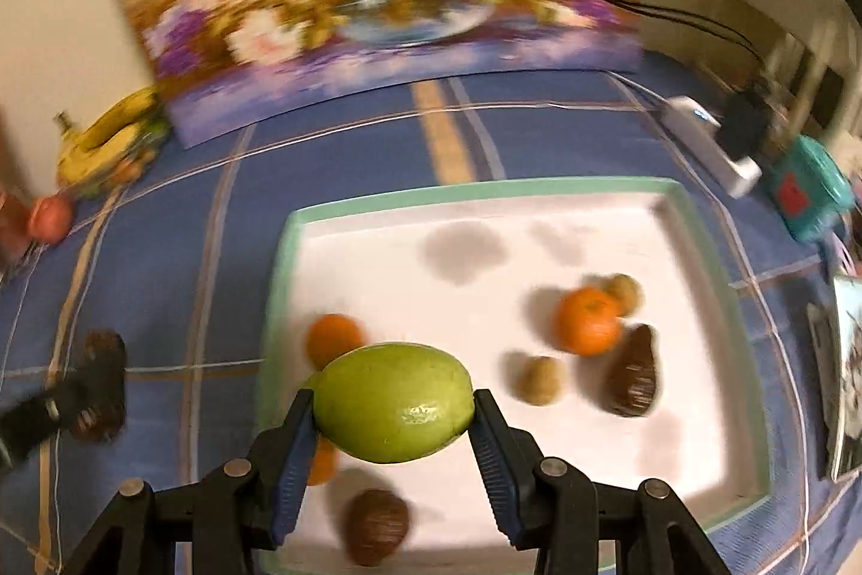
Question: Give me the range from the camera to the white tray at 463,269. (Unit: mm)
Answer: 230 millimetres.

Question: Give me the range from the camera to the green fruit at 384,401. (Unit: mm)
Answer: 97 millimetres.

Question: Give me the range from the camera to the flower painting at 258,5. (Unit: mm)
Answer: 265 millimetres.

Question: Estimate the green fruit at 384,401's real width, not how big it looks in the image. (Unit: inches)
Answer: 1.9 inches.

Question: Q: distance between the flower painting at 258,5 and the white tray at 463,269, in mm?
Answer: 340 millimetres.

